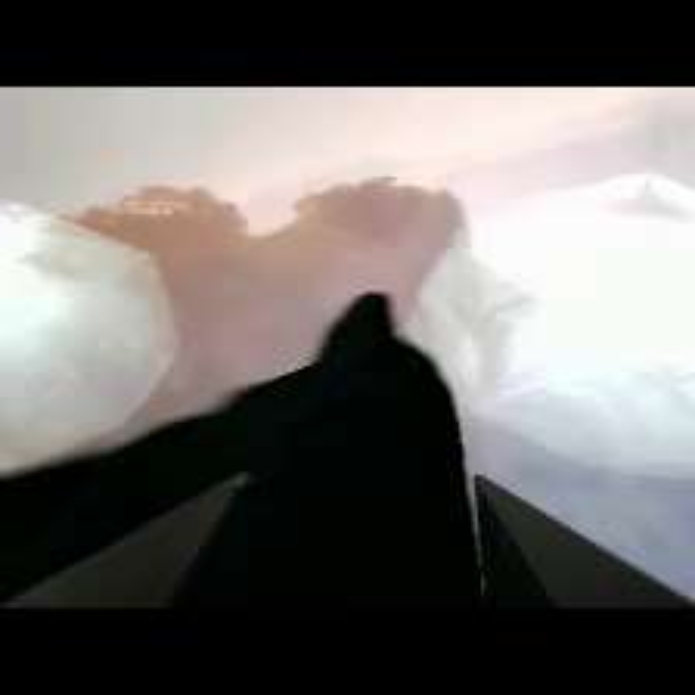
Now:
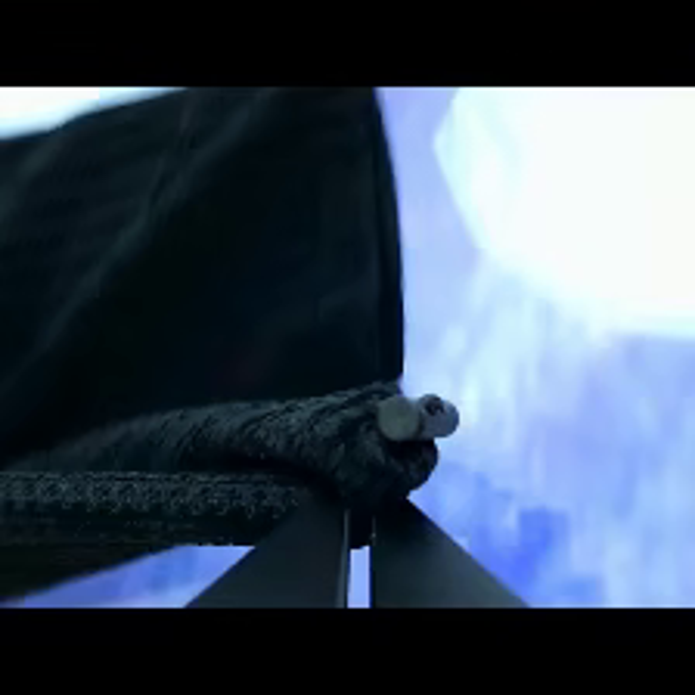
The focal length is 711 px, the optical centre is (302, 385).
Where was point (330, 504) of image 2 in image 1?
on the gripper
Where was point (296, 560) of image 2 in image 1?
on the gripper
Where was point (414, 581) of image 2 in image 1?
on the gripper
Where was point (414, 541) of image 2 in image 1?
on the gripper
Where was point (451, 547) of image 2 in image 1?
on the gripper
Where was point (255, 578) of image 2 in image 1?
on the gripper
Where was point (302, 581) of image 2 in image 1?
on the gripper
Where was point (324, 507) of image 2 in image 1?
on the gripper
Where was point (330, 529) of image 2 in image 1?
on the gripper
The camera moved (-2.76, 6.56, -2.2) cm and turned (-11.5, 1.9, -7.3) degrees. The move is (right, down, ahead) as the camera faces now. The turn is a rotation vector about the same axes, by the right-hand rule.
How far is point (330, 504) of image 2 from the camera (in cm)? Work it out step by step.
In image 1: it moves with the camera, so can't triangulate
Depth: about 14.3 cm
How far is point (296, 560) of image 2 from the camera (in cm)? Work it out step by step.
In image 1: it moves with the camera, so can't triangulate
Depth: about 11.8 cm
